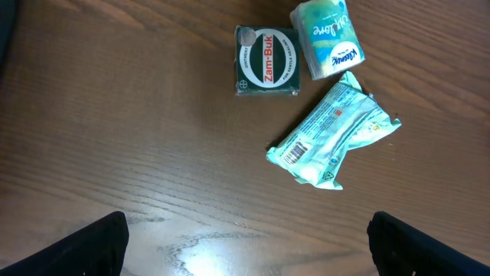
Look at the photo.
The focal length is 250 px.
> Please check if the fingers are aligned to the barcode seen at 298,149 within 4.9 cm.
no
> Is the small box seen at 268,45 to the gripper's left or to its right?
right
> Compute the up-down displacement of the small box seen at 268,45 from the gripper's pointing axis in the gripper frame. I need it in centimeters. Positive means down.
-4.7
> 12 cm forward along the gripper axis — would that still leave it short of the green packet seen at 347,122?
yes
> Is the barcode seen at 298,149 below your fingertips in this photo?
no
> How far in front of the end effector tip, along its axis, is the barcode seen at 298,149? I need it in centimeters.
14.4
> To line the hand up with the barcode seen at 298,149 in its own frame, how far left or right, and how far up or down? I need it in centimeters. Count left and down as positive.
-5.1, 4.5
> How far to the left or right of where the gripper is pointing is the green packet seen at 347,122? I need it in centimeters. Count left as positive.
-9.8
